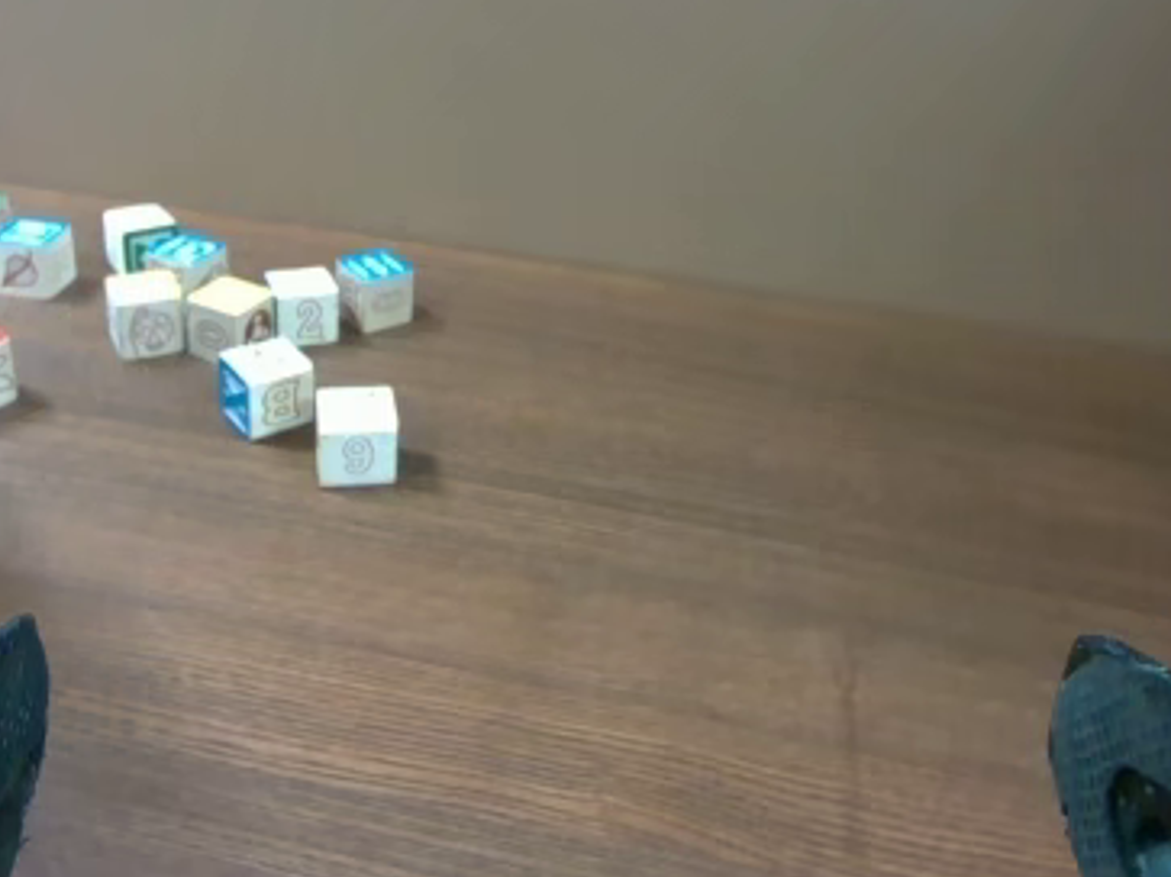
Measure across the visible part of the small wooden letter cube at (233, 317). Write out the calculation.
Real size ≈ 3.8 cm
Edges: (188, 317), (272, 317)
Size in the image = 272 - 188 = 84 px
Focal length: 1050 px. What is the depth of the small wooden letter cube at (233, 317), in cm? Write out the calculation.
Depth = focal length · real size / size in the image = 1050 · 3.8 / 84 = 47.5 cm
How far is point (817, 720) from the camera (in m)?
0.33
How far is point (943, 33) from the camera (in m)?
0.56
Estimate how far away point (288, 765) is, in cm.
29.8
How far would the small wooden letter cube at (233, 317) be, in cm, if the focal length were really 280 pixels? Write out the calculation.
Depth = focal length · real size / size in the image = 280 · 3.8 / 84 = 12.7 cm
